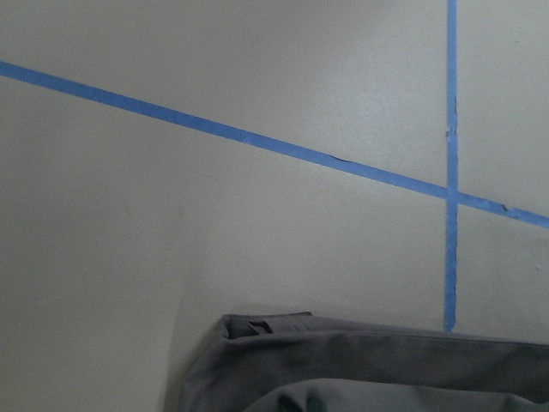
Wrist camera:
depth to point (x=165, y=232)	25.5 centimetres
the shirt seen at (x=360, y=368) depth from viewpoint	26.0 centimetres
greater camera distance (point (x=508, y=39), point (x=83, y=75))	Point (x=508, y=39)
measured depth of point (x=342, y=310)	26.8 centimetres
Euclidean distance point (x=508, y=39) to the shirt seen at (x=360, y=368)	34.8 centimetres
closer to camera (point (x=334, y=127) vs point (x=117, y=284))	Point (x=117, y=284)
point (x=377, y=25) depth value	35.4 centimetres
